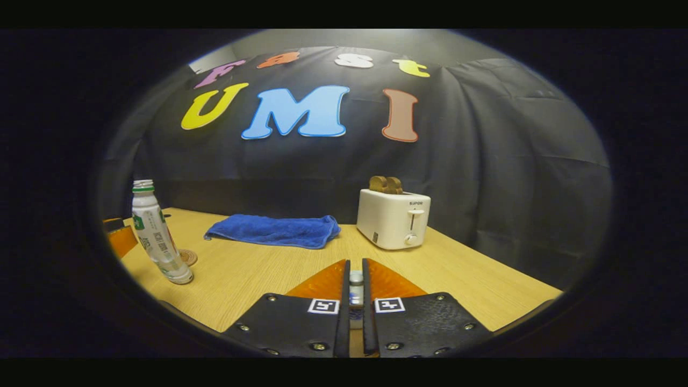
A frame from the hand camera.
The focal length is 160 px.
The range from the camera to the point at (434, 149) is 57.0cm.
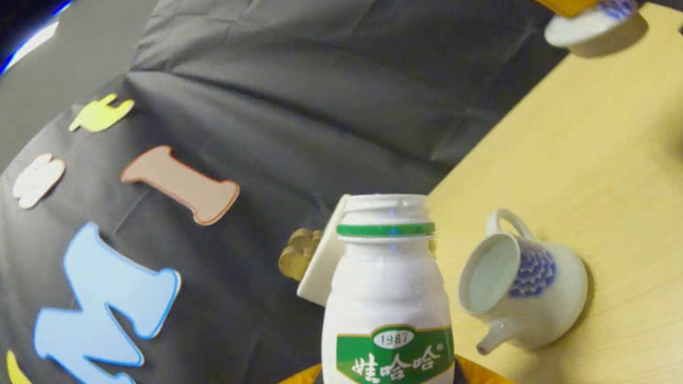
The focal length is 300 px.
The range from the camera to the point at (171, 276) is 50.9cm.
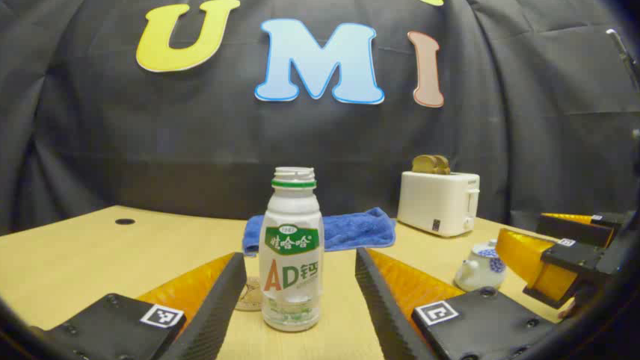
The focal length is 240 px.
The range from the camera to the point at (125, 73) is 44.0cm.
